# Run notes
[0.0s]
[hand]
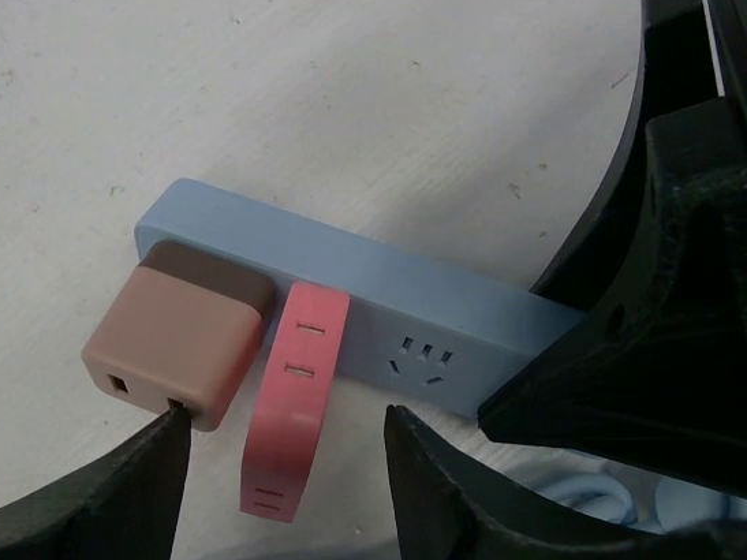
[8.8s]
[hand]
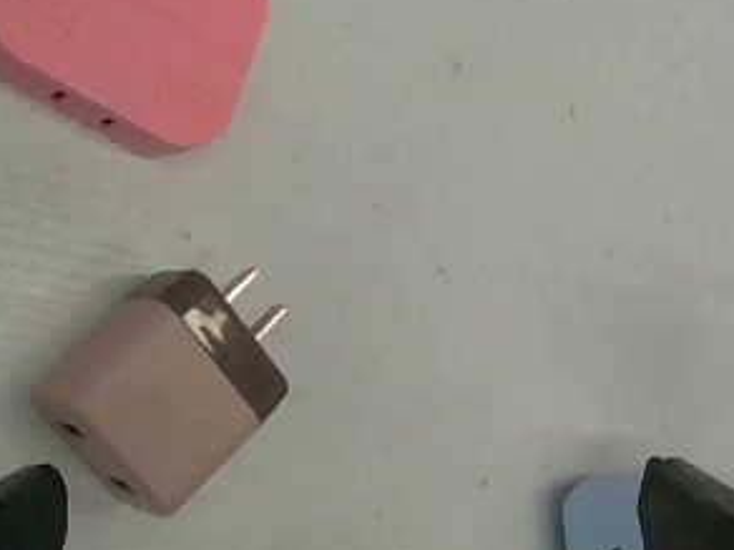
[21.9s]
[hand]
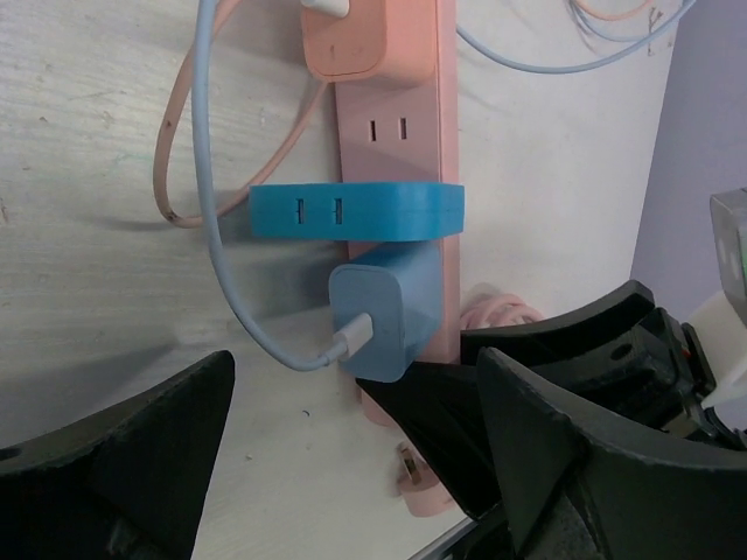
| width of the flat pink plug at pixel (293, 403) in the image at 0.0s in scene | 1.6 centimeters |
